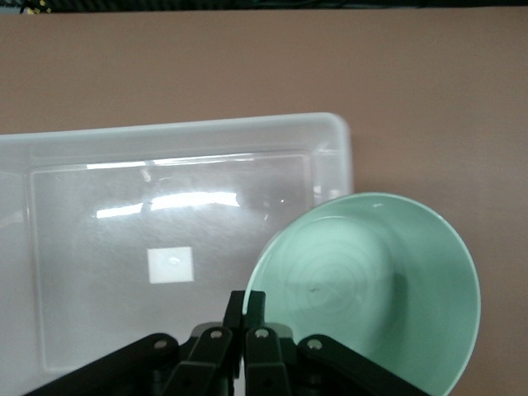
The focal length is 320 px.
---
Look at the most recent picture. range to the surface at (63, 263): 34cm
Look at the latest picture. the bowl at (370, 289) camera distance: 20cm
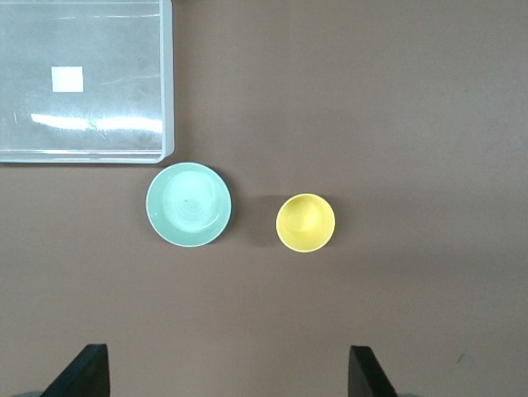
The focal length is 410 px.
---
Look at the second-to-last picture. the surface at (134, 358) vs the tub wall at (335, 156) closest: The surface at (134, 358)
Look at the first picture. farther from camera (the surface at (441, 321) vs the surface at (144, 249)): The surface at (144, 249)
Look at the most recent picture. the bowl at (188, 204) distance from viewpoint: 61cm
